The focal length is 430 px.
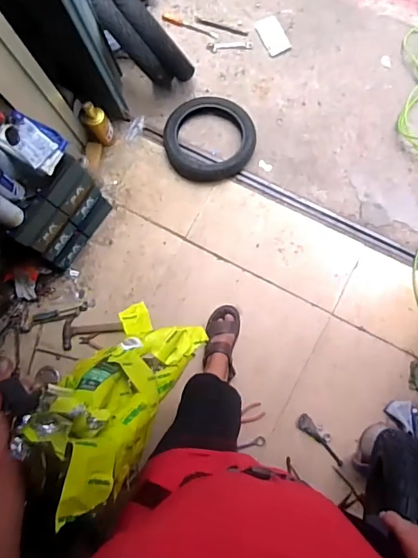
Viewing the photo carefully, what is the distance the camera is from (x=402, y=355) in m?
1.465

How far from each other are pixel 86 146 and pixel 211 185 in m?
0.504

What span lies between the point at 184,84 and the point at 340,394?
4.446 feet

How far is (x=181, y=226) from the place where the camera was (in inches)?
62.76

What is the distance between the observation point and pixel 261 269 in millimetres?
1552

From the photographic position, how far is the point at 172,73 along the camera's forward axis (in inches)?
60.73

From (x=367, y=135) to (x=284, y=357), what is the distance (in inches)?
36.71

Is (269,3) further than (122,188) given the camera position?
Yes

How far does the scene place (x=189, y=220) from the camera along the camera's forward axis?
159.6 cm

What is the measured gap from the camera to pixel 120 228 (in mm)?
1623

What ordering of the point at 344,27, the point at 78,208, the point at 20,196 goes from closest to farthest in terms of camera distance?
the point at 20,196 < the point at 78,208 < the point at 344,27

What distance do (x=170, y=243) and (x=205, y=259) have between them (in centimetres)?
14.7

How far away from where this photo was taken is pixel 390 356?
1.468 meters

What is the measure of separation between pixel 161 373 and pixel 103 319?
0.866 meters

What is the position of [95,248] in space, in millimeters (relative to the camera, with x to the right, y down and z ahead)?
(-424, -116, 1597)

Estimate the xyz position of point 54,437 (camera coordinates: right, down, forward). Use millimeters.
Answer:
(-180, 185, 498)

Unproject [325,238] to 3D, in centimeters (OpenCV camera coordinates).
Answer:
(42.9, -15.0, 156.4)

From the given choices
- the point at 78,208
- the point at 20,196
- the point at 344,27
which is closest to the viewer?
the point at 20,196

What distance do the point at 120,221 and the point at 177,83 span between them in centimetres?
63.2

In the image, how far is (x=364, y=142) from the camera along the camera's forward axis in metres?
1.670

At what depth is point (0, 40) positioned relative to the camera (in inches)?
43.34

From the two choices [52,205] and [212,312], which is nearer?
[52,205]

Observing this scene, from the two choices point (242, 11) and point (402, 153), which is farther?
point (242, 11)
